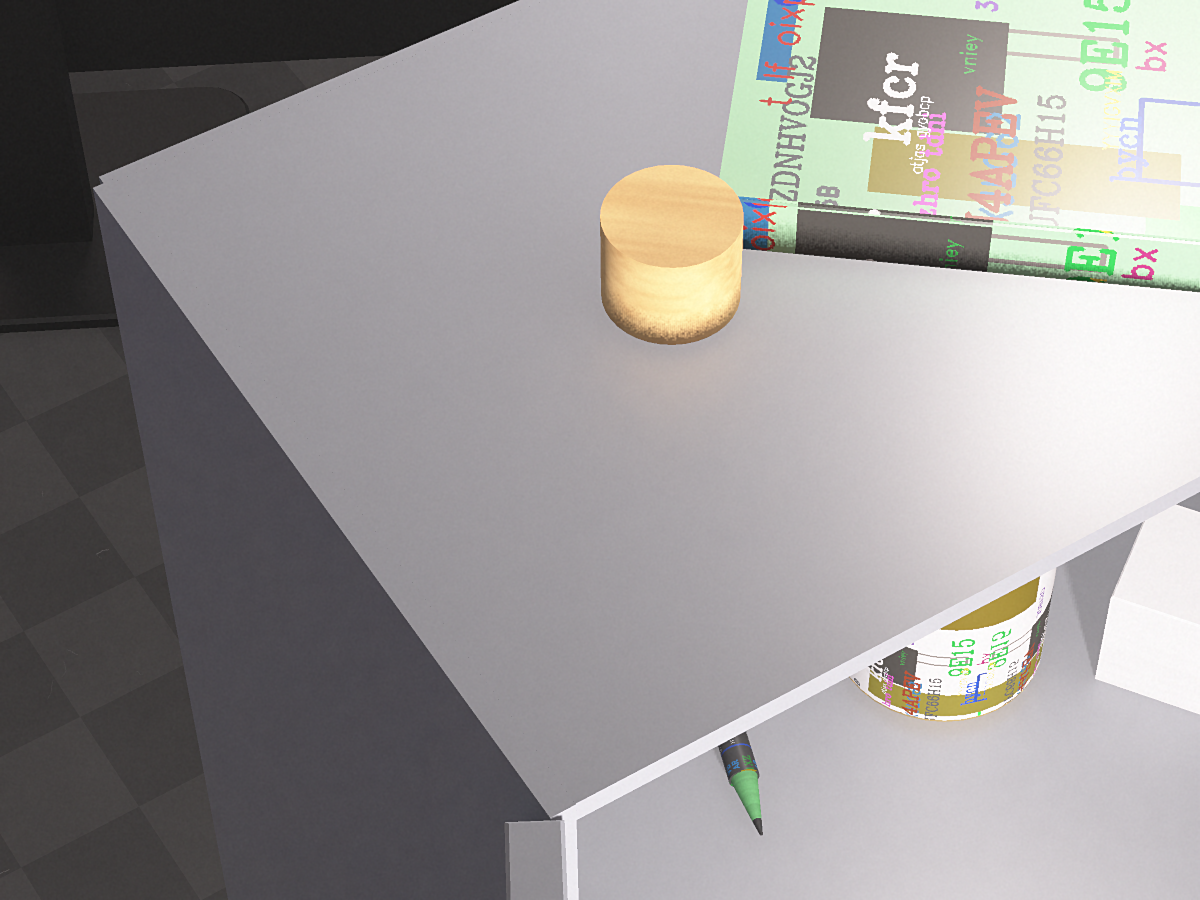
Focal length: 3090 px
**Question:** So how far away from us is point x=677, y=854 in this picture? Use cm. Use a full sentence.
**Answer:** Relative to the camera, point x=677, y=854 sits at a depth of 104.3 cm.

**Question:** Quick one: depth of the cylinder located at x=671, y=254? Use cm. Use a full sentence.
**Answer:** Measured from the camera, the cylinder located at x=671, y=254 is 79.2 cm away.

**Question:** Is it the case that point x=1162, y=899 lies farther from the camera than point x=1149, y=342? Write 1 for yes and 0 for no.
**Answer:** 1

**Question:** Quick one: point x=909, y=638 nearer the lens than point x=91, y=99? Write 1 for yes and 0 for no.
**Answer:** 1

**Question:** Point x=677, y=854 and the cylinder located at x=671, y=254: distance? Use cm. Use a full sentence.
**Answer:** The cylinder located at x=671, y=254 lies at a distance from point x=677, y=854 of about 31.3 cm.

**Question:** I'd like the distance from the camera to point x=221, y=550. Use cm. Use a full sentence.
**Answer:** In camera coordinates, point x=221, y=550 has a depth of 90.0 cm.

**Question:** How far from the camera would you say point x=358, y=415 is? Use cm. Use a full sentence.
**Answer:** The depth of point x=358, y=415 is 79.7 cm.

